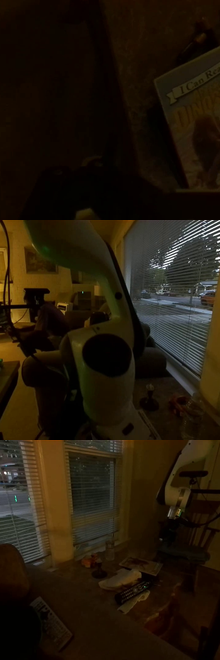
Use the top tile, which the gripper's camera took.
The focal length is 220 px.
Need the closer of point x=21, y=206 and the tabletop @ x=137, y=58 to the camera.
The tabletop @ x=137, y=58
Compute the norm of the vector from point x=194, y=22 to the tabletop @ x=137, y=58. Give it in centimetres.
Around 9.6 cm
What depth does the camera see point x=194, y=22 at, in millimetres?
Around 303 mm
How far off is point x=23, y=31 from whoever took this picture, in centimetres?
Around 81.4 cm
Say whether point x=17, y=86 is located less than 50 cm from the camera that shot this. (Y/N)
N
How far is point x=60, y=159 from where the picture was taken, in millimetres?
Around 962 mm
